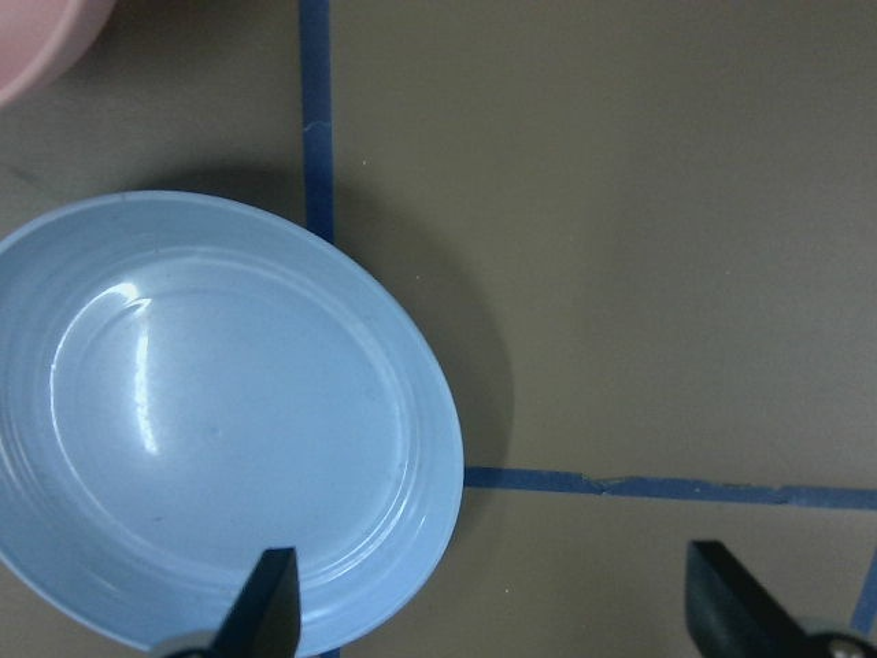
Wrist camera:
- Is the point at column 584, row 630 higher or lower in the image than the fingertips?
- In the image, the point at column 584, row 630 appears lower than the fingertips.
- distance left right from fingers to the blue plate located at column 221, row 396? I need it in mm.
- 98 mm to the left, approximately.
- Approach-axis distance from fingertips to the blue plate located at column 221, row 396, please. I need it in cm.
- I'd say 9.3 cm.
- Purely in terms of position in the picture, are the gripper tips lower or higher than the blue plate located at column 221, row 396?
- In the picture, the gripper tips appear lower than the blue plate located at column 221, row 396.
